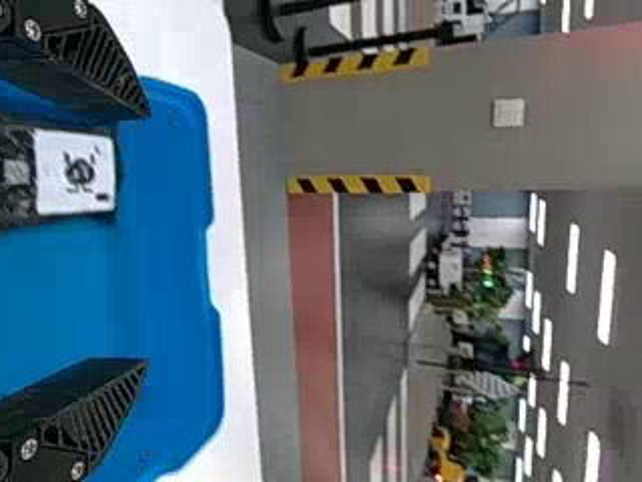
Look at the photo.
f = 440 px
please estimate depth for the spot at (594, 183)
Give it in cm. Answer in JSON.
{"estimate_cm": 199.5}
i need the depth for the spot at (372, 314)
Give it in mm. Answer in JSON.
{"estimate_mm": 4706}
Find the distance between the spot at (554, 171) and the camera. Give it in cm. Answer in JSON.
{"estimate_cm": 203.9}
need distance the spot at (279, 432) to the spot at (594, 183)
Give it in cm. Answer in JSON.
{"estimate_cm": 213.1}
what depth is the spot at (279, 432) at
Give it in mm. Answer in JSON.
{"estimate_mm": 2587}
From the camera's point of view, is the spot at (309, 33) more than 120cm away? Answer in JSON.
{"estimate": true}
